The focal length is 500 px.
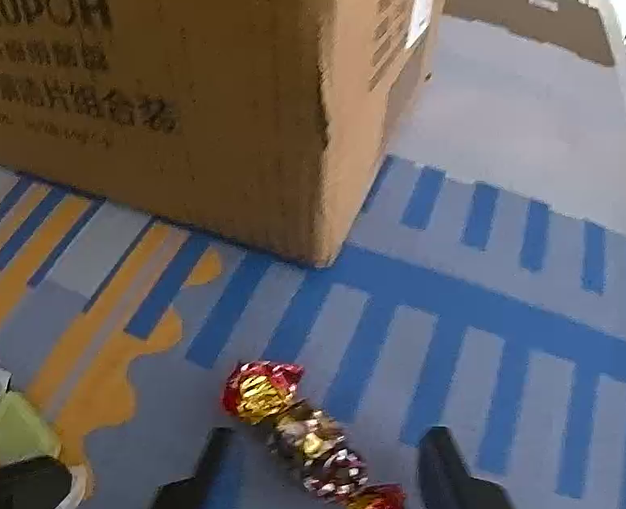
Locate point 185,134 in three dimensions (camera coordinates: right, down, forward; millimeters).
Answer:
(-37, -35, 139)

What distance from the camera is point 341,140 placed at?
5.13 inches

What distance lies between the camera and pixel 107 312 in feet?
0.52

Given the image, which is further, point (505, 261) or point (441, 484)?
point (505, 261)

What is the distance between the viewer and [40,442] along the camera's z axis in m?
0.12

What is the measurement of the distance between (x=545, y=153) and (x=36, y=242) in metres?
0.23

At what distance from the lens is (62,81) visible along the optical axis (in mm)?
141

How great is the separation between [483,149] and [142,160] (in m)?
0.15

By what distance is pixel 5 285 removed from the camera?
16.6 centimetres

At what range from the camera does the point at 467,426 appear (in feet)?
0.44

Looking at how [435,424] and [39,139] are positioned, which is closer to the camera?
[435,424]

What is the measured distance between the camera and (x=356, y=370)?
0.15m

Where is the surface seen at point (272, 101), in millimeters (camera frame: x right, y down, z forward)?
(-10, -38, 118)

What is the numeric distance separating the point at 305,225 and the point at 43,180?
0.445 ft

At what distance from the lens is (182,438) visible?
13.1cm

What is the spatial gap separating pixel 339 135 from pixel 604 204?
14.3cm

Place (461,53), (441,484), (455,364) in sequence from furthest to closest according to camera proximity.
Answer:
(461,53)
(455,364)
(441,484)

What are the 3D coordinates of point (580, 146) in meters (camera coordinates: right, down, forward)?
(0.136, -0.059, 0.224)

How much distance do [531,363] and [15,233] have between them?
205 mm

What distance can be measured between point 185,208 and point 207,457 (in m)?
0.09

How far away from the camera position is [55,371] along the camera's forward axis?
0.472 feet

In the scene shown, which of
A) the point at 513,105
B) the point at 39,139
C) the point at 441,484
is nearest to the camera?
the point at 441,484

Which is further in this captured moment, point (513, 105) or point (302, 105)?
point (513, 105)
